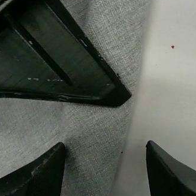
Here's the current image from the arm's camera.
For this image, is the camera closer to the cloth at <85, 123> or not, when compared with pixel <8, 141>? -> Yes.
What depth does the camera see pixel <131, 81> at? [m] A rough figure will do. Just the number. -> 0.16
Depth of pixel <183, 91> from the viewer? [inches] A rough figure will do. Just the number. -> 6
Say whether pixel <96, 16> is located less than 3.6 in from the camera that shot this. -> No.
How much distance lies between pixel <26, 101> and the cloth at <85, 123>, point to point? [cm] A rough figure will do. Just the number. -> 7
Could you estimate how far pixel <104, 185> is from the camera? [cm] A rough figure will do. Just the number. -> 16
